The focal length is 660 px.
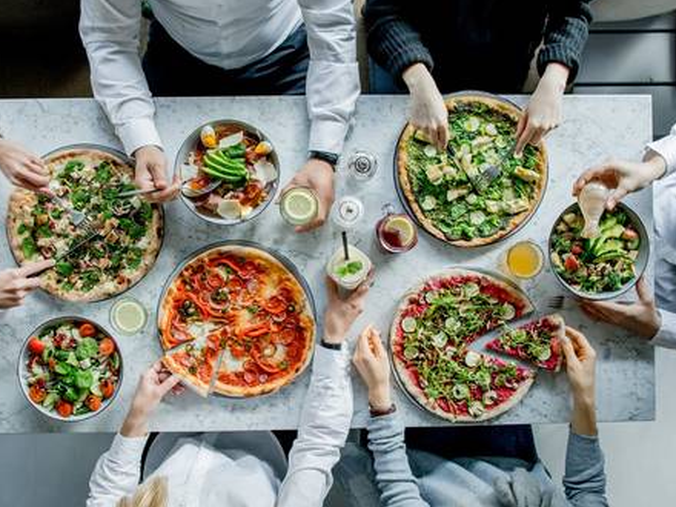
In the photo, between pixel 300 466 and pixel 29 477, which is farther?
pixel 29 477

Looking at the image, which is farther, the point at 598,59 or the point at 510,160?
the point at 598,59

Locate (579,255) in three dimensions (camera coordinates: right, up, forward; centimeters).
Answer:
(62, -1, 172)

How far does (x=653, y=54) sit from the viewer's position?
2286 millimetres

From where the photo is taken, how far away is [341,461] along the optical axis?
1.89 metres

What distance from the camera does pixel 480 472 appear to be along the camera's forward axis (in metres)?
1.82

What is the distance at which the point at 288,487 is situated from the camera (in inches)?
65.5

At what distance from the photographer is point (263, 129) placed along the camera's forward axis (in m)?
1.74

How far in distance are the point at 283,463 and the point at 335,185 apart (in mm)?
818

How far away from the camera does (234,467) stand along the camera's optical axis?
177 centimetres

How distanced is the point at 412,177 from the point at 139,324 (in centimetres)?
80

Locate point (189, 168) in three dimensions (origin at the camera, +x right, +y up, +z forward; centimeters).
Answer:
(-39, 22, 170)

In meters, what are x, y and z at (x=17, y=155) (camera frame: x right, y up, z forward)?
(-0.82, 0.25, 1.64)

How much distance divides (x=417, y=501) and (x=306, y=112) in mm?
1054

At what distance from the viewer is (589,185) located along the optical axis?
167 cm

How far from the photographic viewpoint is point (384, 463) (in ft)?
5.56

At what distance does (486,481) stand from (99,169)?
4.34ft

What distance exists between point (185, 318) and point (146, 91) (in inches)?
23.5

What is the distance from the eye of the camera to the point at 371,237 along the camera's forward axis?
1.73 m

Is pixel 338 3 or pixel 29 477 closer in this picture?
pixel 338 3

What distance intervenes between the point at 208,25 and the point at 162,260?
0.64 metres
